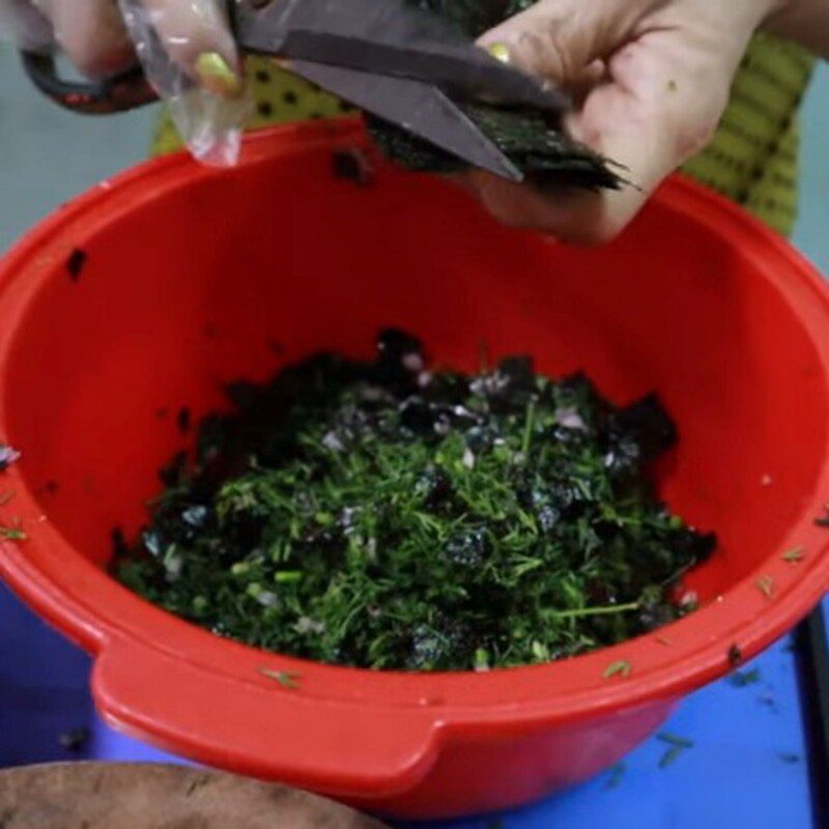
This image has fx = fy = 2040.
Q: The herb stem located at (596, 610) and the red bowl handle located at (263, 723): which is further from the camera?
A: the herb stem
Q: Can you estimate how long the herb stem located at (596, 610) is in centimeters?
A: ~3.2 centimetres
Q: longest dimension the red bowl handle located at (263, 723)
Report lengths in centimeters.
A: ~10.5 centimetres
